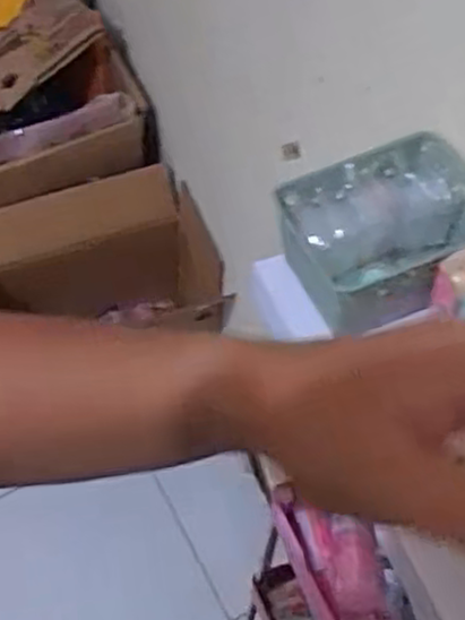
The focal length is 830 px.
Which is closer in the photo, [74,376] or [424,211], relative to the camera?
[74,376]

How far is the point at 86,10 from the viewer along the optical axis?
1434mm

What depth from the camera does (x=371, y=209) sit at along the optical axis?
615 mm

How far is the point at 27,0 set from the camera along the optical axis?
142.6 cm

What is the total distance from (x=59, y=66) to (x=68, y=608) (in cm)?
95.8

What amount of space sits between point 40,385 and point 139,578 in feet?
3.887

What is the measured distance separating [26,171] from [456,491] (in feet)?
3.958

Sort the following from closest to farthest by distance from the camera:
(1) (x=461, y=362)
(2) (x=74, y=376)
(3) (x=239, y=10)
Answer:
1. (1) (x=461, y=362)
2. (2) (x=74, y=376)
3. (3) (x=239, y=10)

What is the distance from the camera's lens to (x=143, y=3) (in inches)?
65.16

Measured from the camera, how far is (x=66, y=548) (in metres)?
1.502

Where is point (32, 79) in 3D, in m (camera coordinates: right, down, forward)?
(-0.363, -0.417, 1.452)

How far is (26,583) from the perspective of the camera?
4.854ft

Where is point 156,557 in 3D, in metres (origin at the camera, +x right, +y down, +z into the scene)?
(-0.136, 0.436, 1.500)

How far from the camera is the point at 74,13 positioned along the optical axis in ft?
4.695

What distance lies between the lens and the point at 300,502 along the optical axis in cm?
72.4

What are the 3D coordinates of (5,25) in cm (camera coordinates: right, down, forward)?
(-41.2, -51.6, 144.1)

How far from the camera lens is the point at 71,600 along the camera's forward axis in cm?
147.1

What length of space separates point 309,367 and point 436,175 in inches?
13.62

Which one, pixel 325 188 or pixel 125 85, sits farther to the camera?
pixel 125 85

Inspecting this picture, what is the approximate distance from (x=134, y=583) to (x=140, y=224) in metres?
0.635

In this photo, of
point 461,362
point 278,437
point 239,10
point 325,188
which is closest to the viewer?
point 461,362

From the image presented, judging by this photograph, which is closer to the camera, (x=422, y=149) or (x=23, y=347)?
(x=23, y=347)

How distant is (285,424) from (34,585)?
1.302 metres
